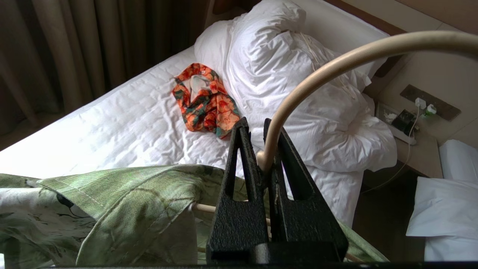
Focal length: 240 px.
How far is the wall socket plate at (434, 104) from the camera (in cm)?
150.9
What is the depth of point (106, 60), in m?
1.678
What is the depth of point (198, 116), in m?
1.024
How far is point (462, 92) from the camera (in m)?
1.449
